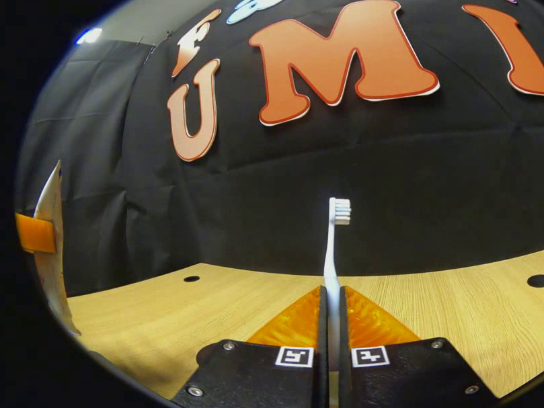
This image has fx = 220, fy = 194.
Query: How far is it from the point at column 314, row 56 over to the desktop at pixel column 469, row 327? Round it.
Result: 60 centimetres.
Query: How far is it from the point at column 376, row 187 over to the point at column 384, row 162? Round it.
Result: 5 centimetres.
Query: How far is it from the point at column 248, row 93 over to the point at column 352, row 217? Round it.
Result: 40 centimetres.
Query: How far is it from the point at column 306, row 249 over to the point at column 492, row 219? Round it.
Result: 41 centimetres.
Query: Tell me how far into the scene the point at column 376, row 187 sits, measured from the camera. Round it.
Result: 36 centimetres.
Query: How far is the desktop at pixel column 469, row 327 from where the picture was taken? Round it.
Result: 15 centimetres.
